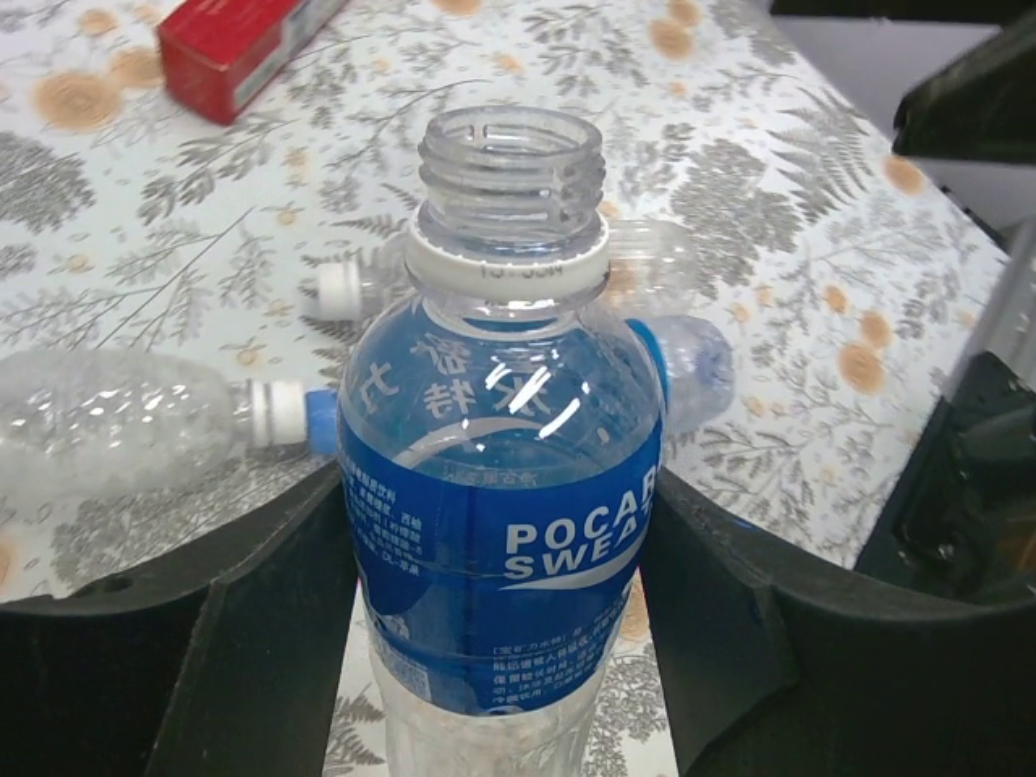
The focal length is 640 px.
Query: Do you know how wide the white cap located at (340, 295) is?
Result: Around 21 millimetres across.
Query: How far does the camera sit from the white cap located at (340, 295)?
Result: Close to 322 millimetres.
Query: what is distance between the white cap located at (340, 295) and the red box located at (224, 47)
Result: I'd say 149 millimetres.
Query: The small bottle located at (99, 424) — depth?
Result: About 258 millimetres from the camera.
